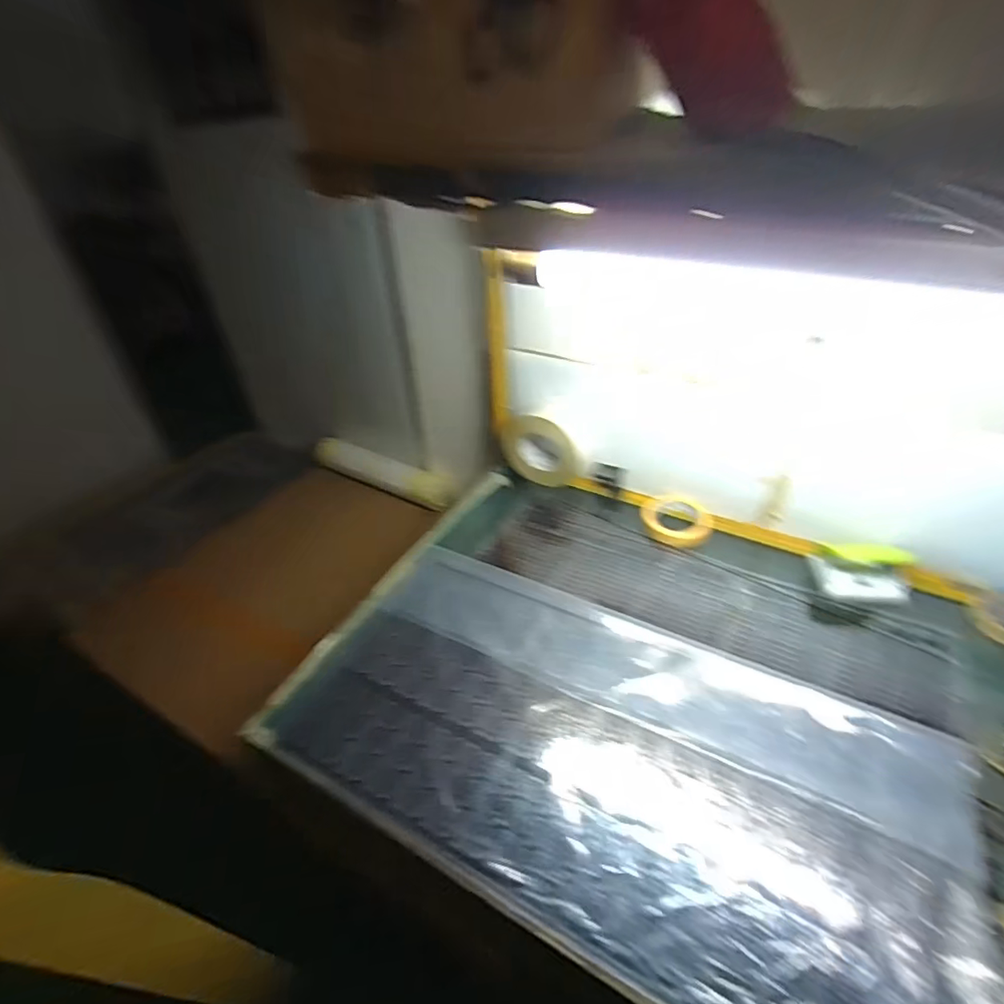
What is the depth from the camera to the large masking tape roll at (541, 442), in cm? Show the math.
Edge pixels: (502, 452), (578, 452)
True size across the view: about 13.6 cm
Size in the image = 578 - 502 = 76 px
Focal length: about 530 px
Distance = focal length * true size / size in the image = 530 * 13.6 / 76 = 94.8 cm
